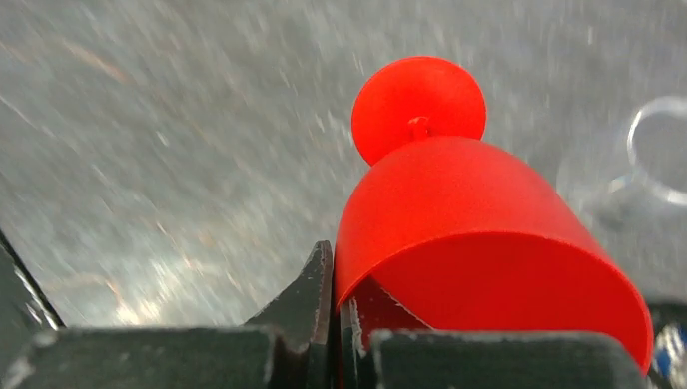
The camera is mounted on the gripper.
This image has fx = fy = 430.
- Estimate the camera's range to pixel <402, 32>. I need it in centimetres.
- 45.1 centimetres
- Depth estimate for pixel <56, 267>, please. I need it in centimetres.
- 37.3 centimetres
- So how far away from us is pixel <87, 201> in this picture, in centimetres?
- 39.0 centimetres
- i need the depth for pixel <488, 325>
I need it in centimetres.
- 13.9 centimetres
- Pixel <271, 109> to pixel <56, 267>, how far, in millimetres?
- 238 millimetres
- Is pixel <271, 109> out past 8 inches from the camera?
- yep
